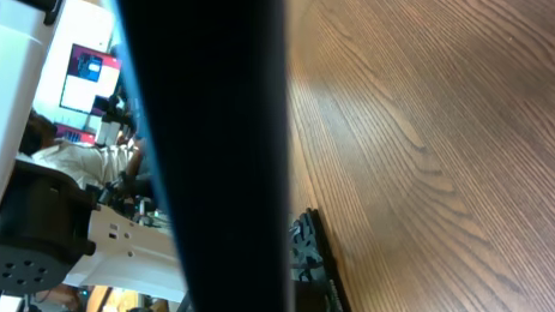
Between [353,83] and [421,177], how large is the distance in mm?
216

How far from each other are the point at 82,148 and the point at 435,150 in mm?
1724

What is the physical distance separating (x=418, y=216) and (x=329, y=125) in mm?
243

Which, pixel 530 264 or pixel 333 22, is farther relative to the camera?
pixel 333 22

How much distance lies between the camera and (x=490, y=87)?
1.422 ft

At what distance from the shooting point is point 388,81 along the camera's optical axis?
56.6 centimetres

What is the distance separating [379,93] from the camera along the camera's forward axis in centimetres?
57.7

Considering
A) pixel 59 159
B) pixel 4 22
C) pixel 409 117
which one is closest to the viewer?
pixel 4 22

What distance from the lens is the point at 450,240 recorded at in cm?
42.6

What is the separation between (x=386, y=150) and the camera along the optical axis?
53.6 cm

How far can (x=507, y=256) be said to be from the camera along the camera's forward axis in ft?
1.230

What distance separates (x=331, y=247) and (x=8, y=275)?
0.413 metres

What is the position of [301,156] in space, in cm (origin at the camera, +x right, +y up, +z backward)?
(4.1, -0.1, -71.0)

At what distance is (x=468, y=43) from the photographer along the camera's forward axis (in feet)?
1.543

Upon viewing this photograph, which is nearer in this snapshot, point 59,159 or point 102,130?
point 59,159

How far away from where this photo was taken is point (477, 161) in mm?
424

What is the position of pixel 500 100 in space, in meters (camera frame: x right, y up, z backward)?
(0.226, 0.057, -0.420)

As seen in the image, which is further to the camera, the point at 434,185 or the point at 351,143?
the point at 351,143

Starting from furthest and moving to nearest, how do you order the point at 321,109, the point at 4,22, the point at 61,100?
the point at 61,100
the point at 321,109
the point at 4,22

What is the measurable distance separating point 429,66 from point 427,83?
2.3cm

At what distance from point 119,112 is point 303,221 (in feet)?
7.371

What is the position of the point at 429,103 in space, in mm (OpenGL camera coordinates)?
(184, 64, -496)

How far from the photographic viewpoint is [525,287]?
356 millimetres
